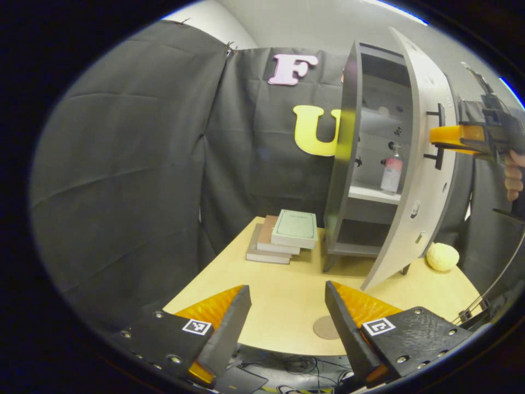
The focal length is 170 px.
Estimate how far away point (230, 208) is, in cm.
106.8
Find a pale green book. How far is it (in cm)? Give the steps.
Position in the image: (295, 233)
Endpoints: (274, 226), (317, 231)
Span in the image = sqrt((317 - 274)**2 + (231 - 226)**2) = 43 px
Physical span ~ 18.5 cm
Distance from the camera = focal length * physical span / span in the image = 170 * 18.5 / 43 = 73.1 cm
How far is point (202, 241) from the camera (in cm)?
108.1
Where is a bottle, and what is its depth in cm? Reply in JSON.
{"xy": [394, 162], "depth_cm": 52.0}
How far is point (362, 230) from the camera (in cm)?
72.7
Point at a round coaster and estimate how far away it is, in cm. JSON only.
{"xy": [324, 327], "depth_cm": 35.9}
